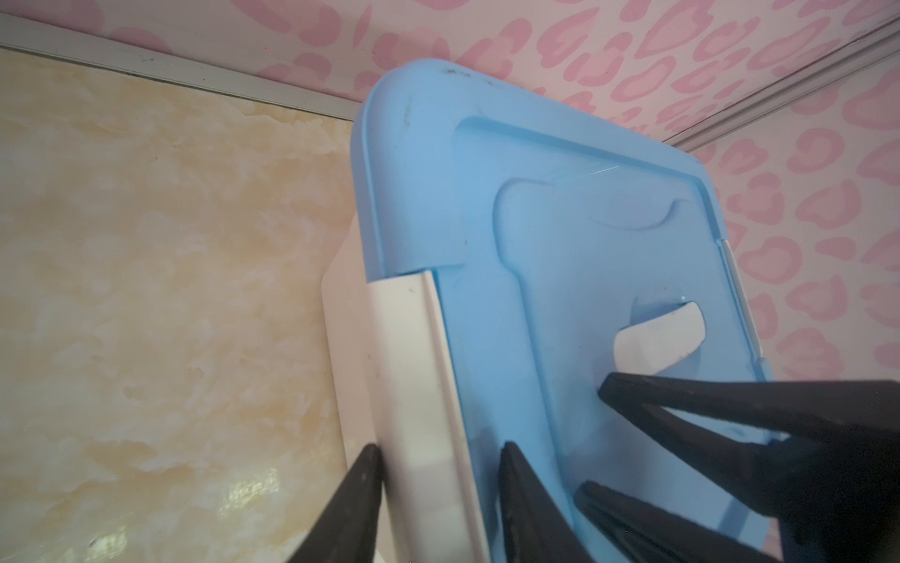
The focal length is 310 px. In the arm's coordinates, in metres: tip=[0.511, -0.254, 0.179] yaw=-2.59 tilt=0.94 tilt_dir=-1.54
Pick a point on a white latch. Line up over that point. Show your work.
White latch: pixel (414, 371)
Where the gripper would land: (435, 462)
Gap right in the image ≈ -0.016 m
Gap up in the image ≈ 0.024 m
Image right, in the arm's axes = (cos(yaw), sin(yaw)) = (cos(-2.59), sin(-2.59)) = (-0.852, -0.524)
Image up, in the arm's axes = (-sin(yaw), cos(yaw)) = (0.524, -0.852)
Move = gap right × image right + gap up × image up = -0.016 × (-0.852, -0.524) + 0.024 × (0.524, -0.852) = (0.026, -0.012) m
New position = tip + move = (0.511, -0.254) + (0.026, -0.012) = (0.537, -0.266) m
Distance to move = √(0.026² + (-0.012)²) = 0.029 m
Lined up already (within 0.02 m)? 0.029 ≥ 0.02, so no
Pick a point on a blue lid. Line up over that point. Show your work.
Blue lid: pixel (560, 272)
Where the gripper would land: (435, 462)
Gap right in the image ≈ 0.054 m
Gap up in the image ≈ 0.063 m
Image right, in the arm's axes = (cos(yaw), sin(yaw)) = (cos(-2.59), sin(-2.59)) = (-0.852, -0.524)
Image up, in the arm's axes = (-sin(yaw), cos(yaw)) = (0.524, -0.852)
Move = gap right × image right + gap up × image up = 0.054 × (-0.852, -0.524) + 0.063 × (0.524, -0.852) = (-0.013, -0.082) m
New position = tip + move = (0.511, -0.254) + (-0.013, -0.082) = (0.498, -0.336) m
Distance to move = √((-0.013)² + (-0.082)²) = 0.083 m
Lined up already (within 0.02 m)? 0.083 ≥ 0.02, so no
